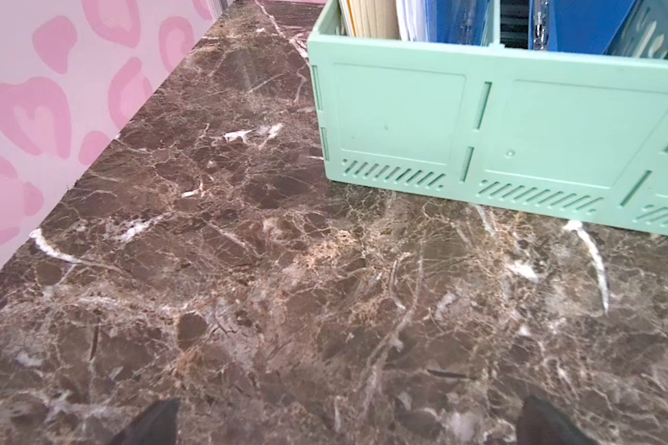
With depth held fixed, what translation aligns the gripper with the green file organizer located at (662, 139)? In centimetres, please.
Adjust 13.6 centimeters right and 4.6 centimeters up.
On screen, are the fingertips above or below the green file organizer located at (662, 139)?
In the 2D image, the fingertips are below the green file organizer located at (662, 139).
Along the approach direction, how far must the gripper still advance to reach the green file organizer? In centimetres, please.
Looks like 8.9 centimeters.
